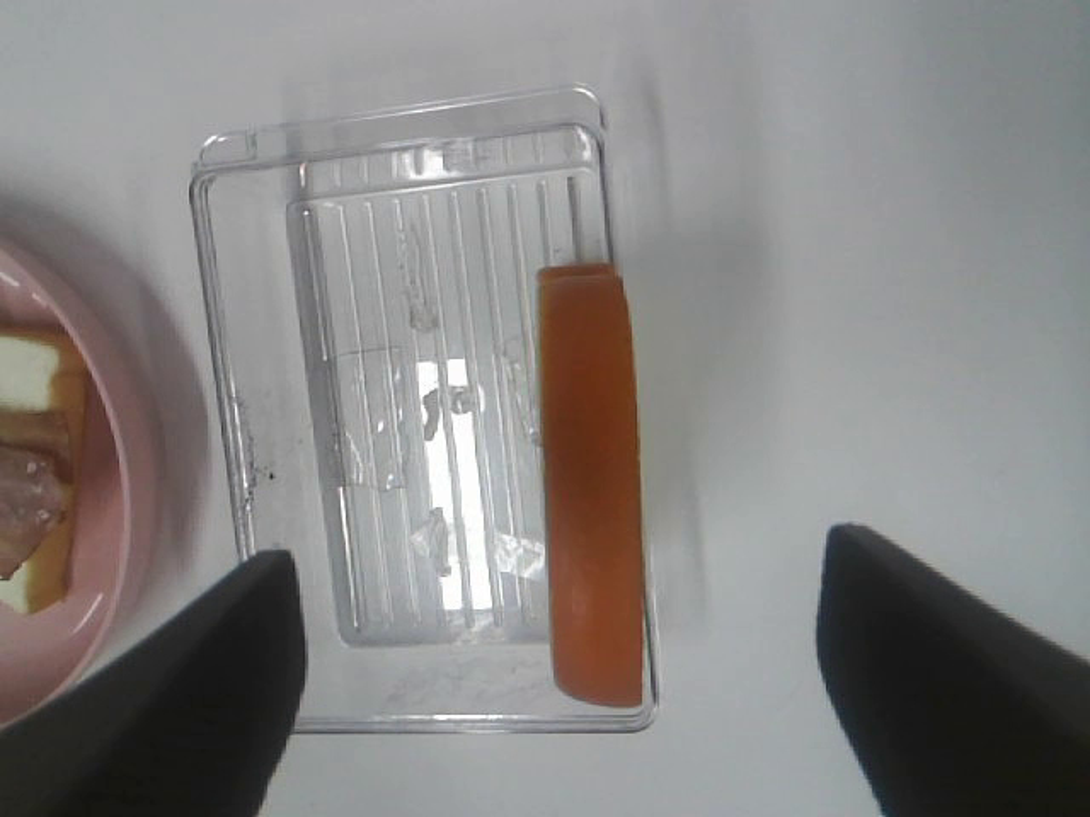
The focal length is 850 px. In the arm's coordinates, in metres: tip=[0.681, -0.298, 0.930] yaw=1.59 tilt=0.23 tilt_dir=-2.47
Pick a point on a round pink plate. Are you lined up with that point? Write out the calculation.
Round pink plate: at (46, 647)
Spot straight below the gripper: (574, 488)
Gap right in the picture: about -0.221 m
Gap up in the picture: about -0.121 m
Picture right, in the arm's axes = (cos(yaw), sin(yaw)) = (cos(1.59), sin(1.59)) = (-0.019, 1.000)
Picture up, in the arm's axes = (-sin(yaw), cos(yaw)) = (-1.000, -0.019)
Move = gap right * picture right + gap up * picture up = -0.221 * (-0.019, 1.000) + (-0.121) * (-1.000, -0.019) = (0.125, -0.219) m
New position = tip + move = (0.681, -0.298) + (0.125, -0.219) = (0.806, -0.517) m
Length of the move = sqrt(0.125^2 + (-0.219)^2) = 0.252 m
Lined up (within 0.02 m)? 0.252 >= 0.02, so no
